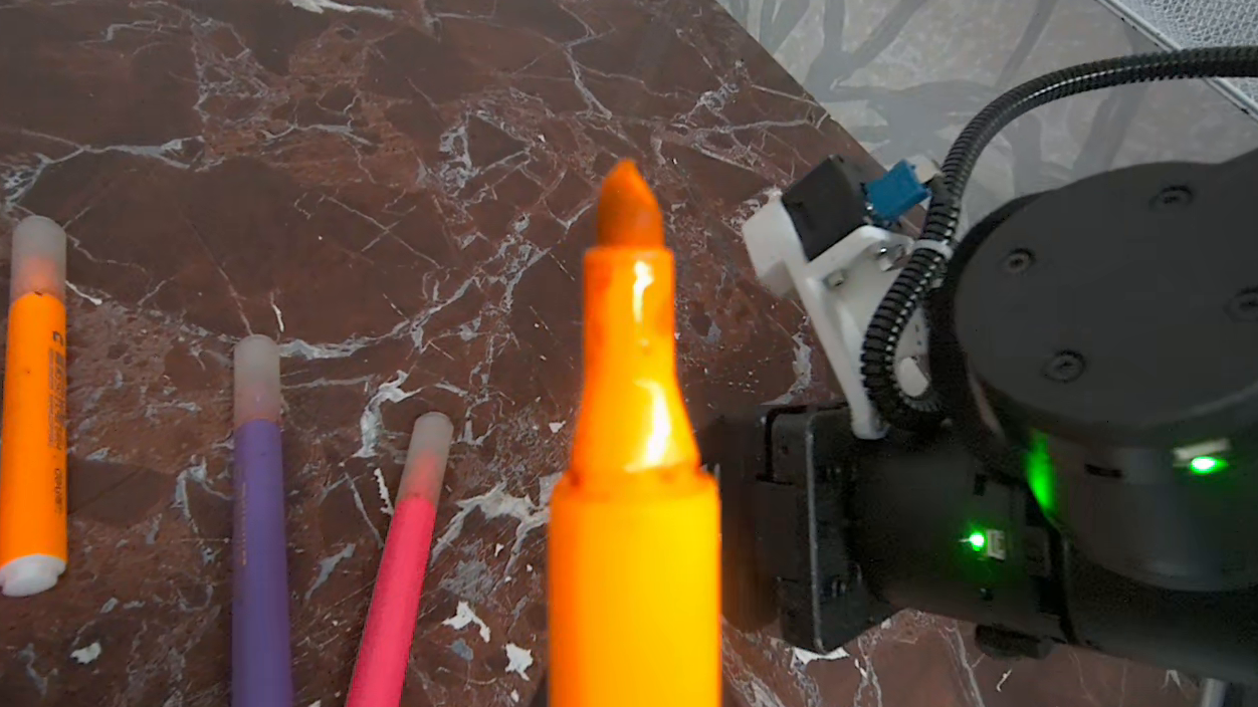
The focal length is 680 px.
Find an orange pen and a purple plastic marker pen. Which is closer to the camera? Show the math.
Orange pen: pixel (632, 519), depth: about 5.7 cm
Purple plastic marker pen: pixel (263, 657), depth: about 20.0 cm
Comparison: 5.7 < 20.0
Closer to the camera: orange pen
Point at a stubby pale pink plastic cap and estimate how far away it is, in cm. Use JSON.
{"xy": [35, 238], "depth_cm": 24.9}
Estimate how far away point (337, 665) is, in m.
0.217
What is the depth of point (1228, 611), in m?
0.149
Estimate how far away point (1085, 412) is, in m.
0.114
